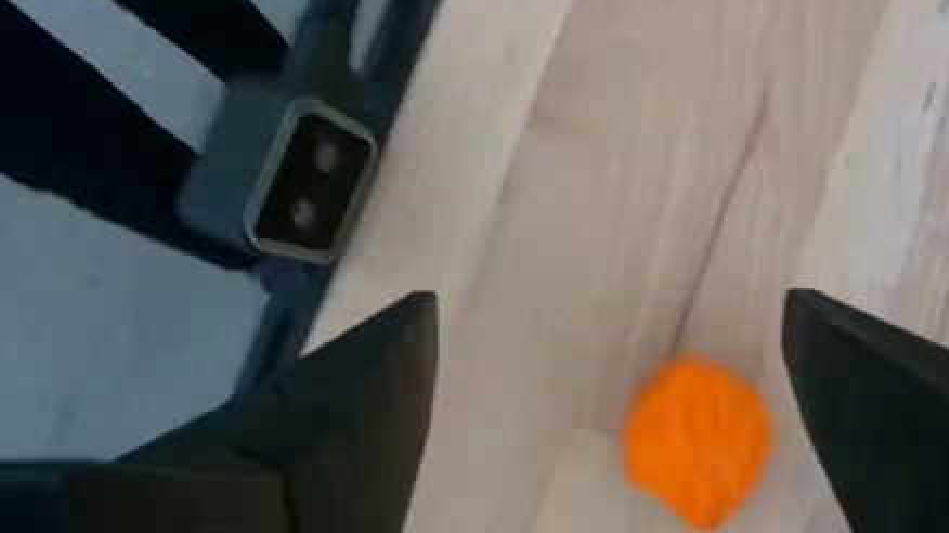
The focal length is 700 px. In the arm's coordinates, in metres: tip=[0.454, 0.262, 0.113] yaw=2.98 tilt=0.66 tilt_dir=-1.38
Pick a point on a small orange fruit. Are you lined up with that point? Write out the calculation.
Small orange fruit: at (700, 440)
Spot straight below the gripper: (666, 344)
Gap right in the image: about 0.010 m
Gap up in the image: about -0.025 m
Image right, in the arm's axes = (cos(yaw), sin(yaw)) = (cos(2.98), sin(2.98)) = (-0.987, 0.161)
Image up, in the arm's axes = (-sin(yaw), cos(yaw)) = (-0.161, -0.987)
Move = gap right * image right + gap up * image up = 0.010 * (-0.987, 0.161) + (-0.025) * (-0.161, -0.987) = (-0.006, 0.026) m
Goal = tip + move = (0.454, 0.262) + (-0.006, 0.026) = (0.448, 0.288) m
Distance to move = sqrt((-0.006)^2 + 0.026^2) = 0.027 m
Lined up (within 0.02 m)? 0.027 >= 0.02, so no
